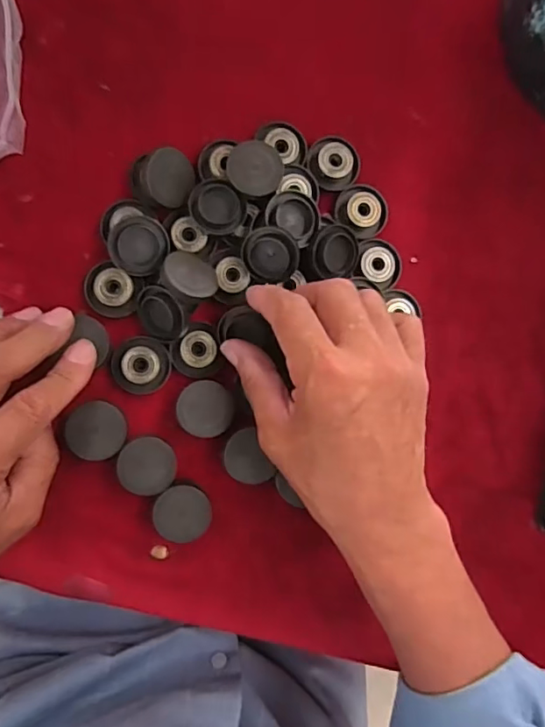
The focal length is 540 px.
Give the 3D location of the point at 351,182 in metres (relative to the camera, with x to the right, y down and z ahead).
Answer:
(0.050, -0.113, 0.339)

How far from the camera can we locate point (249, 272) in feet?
1.051

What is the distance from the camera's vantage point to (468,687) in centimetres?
25.9

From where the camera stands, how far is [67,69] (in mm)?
310

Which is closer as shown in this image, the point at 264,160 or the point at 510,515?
the point at 264,160

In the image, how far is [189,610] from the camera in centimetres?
32.2

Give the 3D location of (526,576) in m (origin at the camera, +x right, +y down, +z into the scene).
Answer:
(0.164, 0.138, 0.349)

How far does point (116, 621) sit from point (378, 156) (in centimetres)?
37.2

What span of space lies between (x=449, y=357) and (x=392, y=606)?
16.1 cm

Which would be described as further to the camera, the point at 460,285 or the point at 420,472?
the point at 460,285

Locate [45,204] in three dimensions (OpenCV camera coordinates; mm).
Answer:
(-131, -92, 312)

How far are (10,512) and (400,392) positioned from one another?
0.205 m

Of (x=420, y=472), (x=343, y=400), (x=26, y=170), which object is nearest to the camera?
(x=343, y=400)

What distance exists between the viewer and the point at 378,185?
340 millimetres

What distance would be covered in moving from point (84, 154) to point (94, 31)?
0.240 feet

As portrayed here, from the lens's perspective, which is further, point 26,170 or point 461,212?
point 461,212

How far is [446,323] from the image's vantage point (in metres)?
0.348

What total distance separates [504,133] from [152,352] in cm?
26.8

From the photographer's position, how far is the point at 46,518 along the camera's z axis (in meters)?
0.297

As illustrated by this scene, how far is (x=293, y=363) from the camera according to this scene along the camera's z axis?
0.253 metres

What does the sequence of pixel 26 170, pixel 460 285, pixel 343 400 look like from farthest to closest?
1. pixel 460 285
2. pixel 26 170
3. pixel 343 400

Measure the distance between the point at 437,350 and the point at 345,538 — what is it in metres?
0.147

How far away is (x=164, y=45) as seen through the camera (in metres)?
0.331
